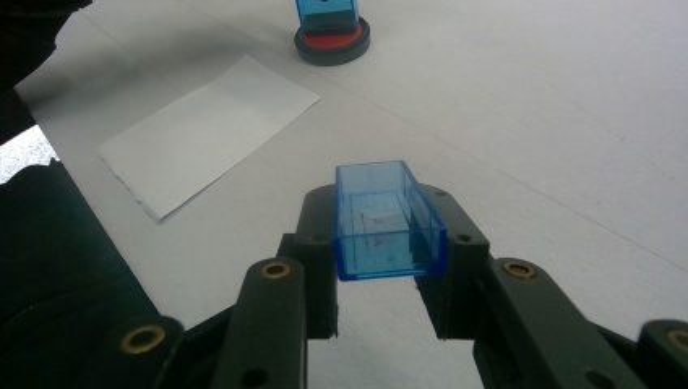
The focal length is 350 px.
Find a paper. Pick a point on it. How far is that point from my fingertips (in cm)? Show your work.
Where the fingertips would meet: at (371, 214), depth: about 11.2 cm
Paper: at (180, 149), depth: about 26.8 cm
Ahead = object depth - fingertip depth = 26.8 - 11.2 = 15.6 cm
Right of the fingertips: about -13.3 cm
Down from the fingertips: about -4.0 cm
Distance = sqrt(ahead^2 + right^2 + down^2) = sqrt(15.6^2 + (-13.3)^2 + (-4.0)^2) = 20.9 cm
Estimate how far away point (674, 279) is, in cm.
17.1
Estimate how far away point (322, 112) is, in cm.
27.3
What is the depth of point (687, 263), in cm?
17.5
